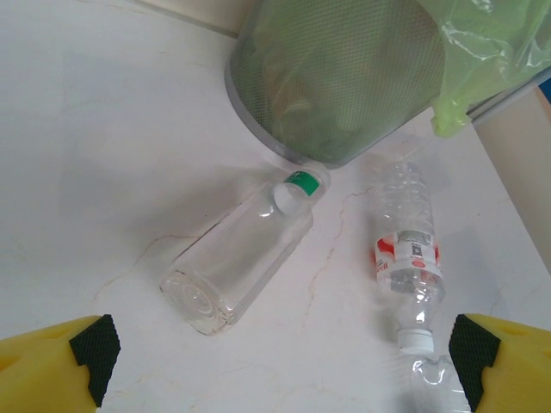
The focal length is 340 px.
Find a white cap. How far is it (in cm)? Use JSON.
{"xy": [414, 340], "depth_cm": 32.0}
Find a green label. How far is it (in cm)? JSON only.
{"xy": [301, 178], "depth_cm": 33.6}
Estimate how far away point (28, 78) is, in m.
0.287
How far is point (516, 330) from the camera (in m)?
0.079
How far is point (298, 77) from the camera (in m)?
0.318
